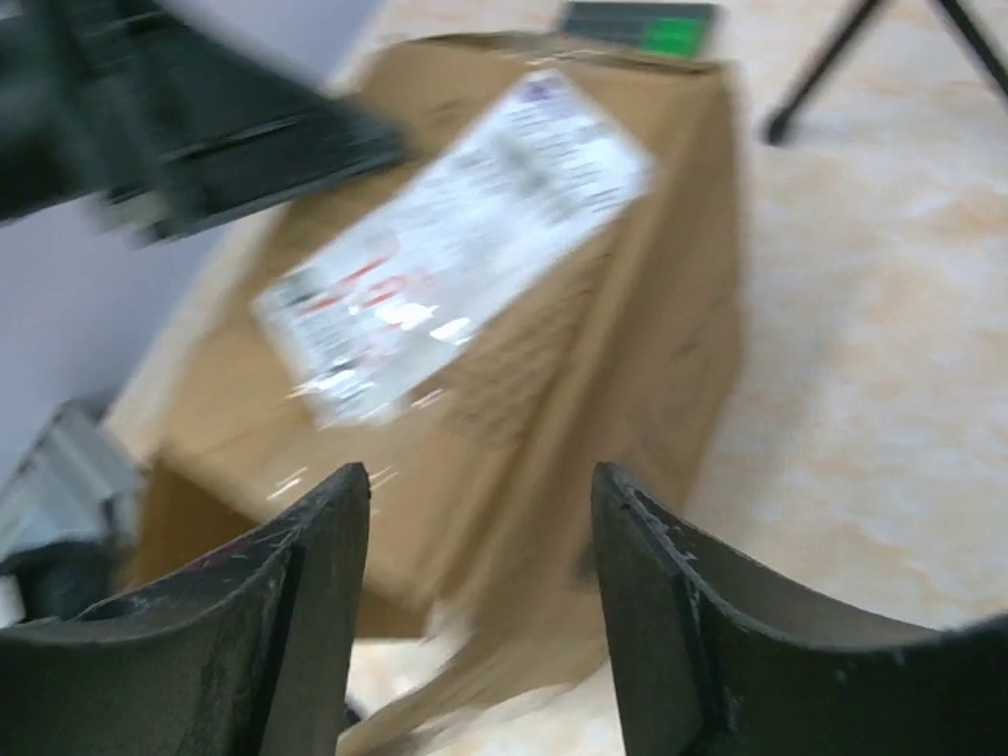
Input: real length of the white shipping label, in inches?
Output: 5.2in
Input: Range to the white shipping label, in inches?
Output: 8.9in
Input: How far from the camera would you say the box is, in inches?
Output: 8.0in
